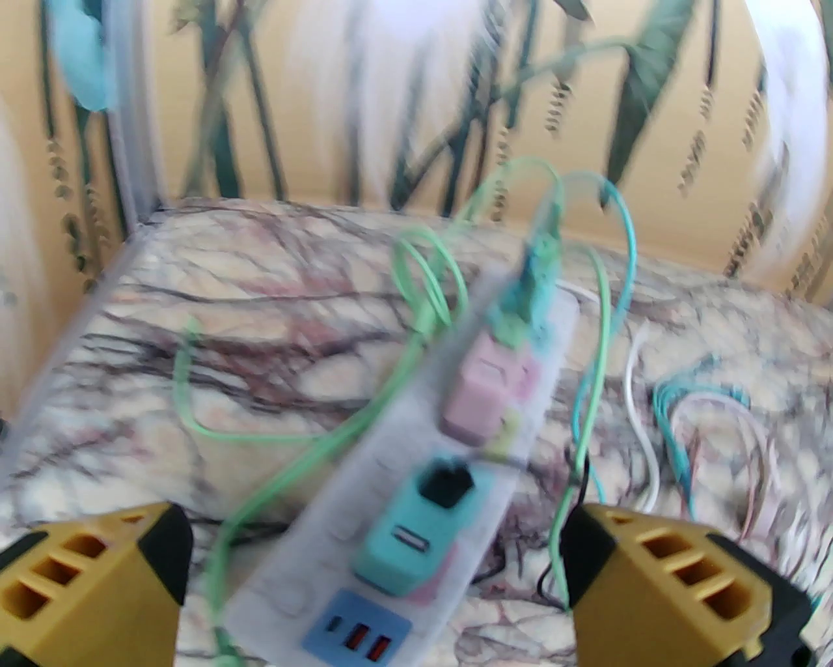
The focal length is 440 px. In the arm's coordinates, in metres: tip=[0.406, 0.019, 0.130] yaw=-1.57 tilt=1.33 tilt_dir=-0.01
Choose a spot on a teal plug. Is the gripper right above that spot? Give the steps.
Teal plug: pixel (409, 542)
Where the gripper would land: (349, 596)
Offset right in the image: about 0.018 m
Offset up in the image: about 0.008 m
Image right, in the arm's axes = (cos(yaw), sin(yaw)) = (cos(-1.57), sin(-1.57)) = (0.001, -1.000)
Image up, in the arm's axes = (-sin(yaw), cos(yaw)) = (1.000, 0.001)
Move = offset right * image right + offset up * image up = 0.018 * (0.001, -1.000) + 0.008 * (1.000, 0.001) = (0.008, -0.018) m
Goal = tip + move = (0.406, 0.019) + (0.008, -0.018) = (0.414, 0.001) m
Length of the move = sqrt(0.008^2 + (-0.018)^2) = 0.01970 m
Lined up (within 0.02 m)? 0.01970 < 0.02, so yes
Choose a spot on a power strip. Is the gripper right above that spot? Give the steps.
Power strip: pixel (302, 612)
Where the gripper would land: (349, 596)
Offset right in the image: about -0.019 m
Offset up in the image: about -0.008 m
Image right, in the arm's axes = (cos(yaw), sin(yaw)) = (cos(-1.57), sin(-1.57)) = (0.001, -1.000)
Image up, in the arm's axes = (-sin(yaw), cos(yaw)) = (1.000, 0.001)
Move = offset right * image right + offset up * image up = -0.019 * (0.001, -1.000) + (-0.008) * (1.000, 0.001) = (-0.008, 0.019) m
Goal = tip + move = (0.406, 0.019) + (-0.008, 0.019) = (0.398, 0.038) m
Length of the move = sqrt((-0.008)^2 + 0.019^2) = 0.021 m
Lined up (within 0.02 m)? 0.021 >= 0.02, so no
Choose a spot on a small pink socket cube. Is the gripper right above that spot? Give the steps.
Small pink socket cube: pixel (490, 378)
Where the gripper would land: (349, 596)
Offset right in the image: about 0.058 m
Offset up in the image: about 0.079 m
Image right, in the arm's axes = (cos(yaw), sin(yaw)) = (cos(-1.57), sin(-1.57)) = (0.001, -1.000)
Image up, in the arm's axes = (-sin(yaw), cos(yaw)) = (1.000, 0.001)
Move = offset right * image right + offset up * image up = 0.058 * (0.001, -1.000) + 0.079 * (1.000, 0.001) = (0.079, -0.058) m
Goal = tip + move = (0.406, 0.019) + (0.079, -0.058) = (0.485, -0.039) m
Length of the move = sqrt(0.079^2 + (-0.058)^2) = 0.098 m
Lined up (within 0.02 m)? 0.098 >= 0.02, so no
